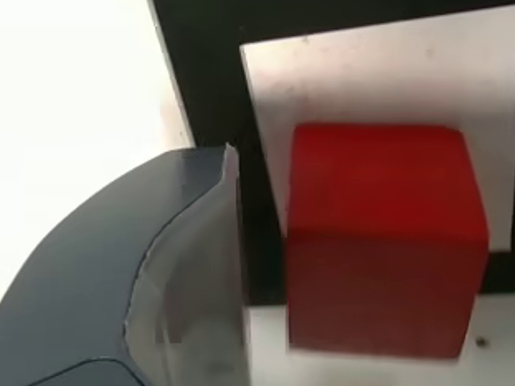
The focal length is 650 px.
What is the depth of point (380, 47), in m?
0.14
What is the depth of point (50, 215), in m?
0.19
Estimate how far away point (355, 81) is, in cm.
15.0
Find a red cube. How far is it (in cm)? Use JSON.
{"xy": [387, 231], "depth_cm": 12.7}
